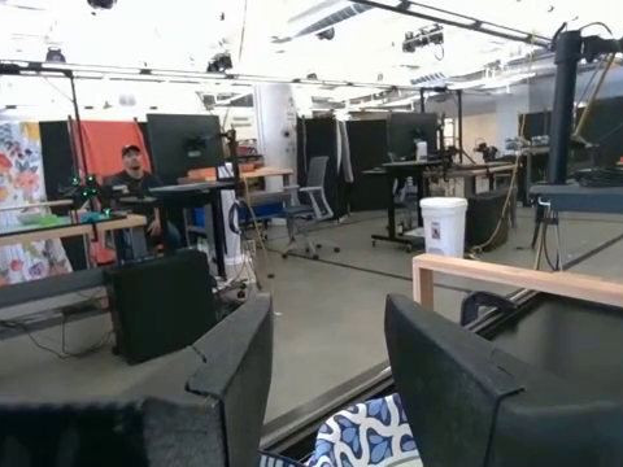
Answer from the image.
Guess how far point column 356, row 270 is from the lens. 417.4 cm
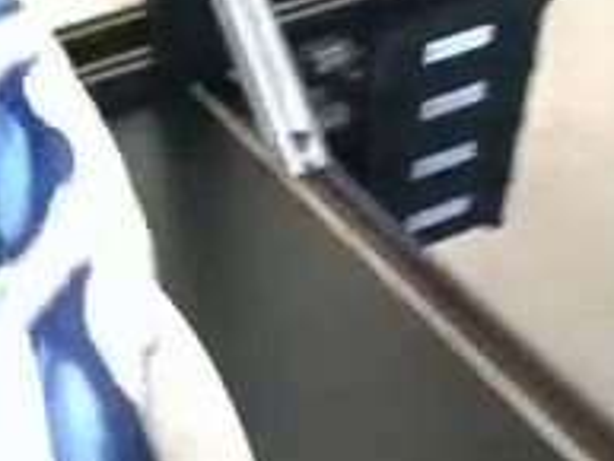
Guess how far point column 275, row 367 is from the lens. 42.1 cm
